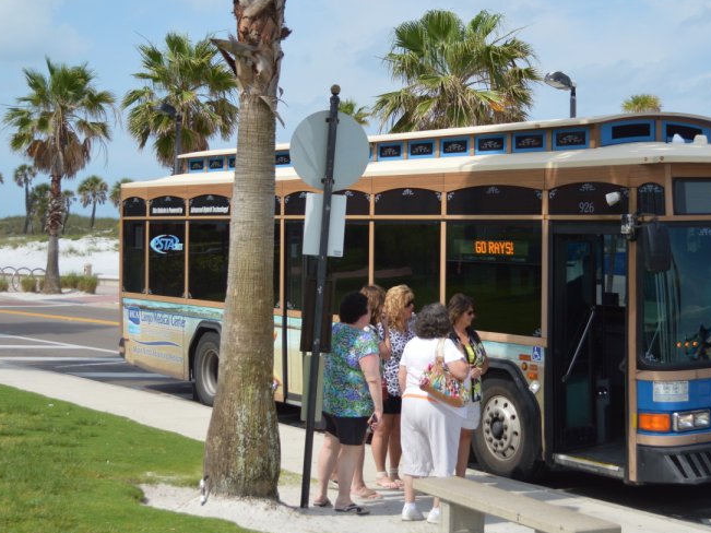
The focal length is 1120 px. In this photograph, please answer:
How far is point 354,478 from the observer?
9.44 m

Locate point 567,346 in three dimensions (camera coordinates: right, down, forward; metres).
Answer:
(1.92, 0.72, 10.04)

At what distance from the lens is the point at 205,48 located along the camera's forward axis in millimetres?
32738

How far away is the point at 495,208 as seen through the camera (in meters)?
10.5

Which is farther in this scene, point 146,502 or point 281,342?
point 281,342

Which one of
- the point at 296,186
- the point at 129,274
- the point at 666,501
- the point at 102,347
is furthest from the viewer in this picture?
the point at 102,347

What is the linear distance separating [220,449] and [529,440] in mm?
3128

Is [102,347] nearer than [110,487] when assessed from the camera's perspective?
No

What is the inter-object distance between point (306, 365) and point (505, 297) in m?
1.95

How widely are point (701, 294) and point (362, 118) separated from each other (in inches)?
793

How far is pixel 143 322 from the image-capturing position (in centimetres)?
1600

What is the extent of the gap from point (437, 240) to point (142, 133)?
23.5 meters

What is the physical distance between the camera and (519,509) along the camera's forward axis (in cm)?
686

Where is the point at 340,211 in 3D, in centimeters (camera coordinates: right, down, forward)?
(-11, -41, 838)

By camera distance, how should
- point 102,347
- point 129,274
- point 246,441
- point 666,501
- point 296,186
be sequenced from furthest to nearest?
point 102,347 > point 129,274 > point 296,186 > point 666,501 > point 246,441

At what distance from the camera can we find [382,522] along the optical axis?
847 centimetres

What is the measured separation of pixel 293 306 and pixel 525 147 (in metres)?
3.60

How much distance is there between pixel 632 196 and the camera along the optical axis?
9080mm

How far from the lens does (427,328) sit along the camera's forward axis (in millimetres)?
8235

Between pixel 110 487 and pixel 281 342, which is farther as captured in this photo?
pixel 281 342

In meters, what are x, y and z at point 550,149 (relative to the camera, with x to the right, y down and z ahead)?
(1.85, -1.11, 10.48)

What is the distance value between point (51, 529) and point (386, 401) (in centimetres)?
369

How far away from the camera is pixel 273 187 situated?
329 inches
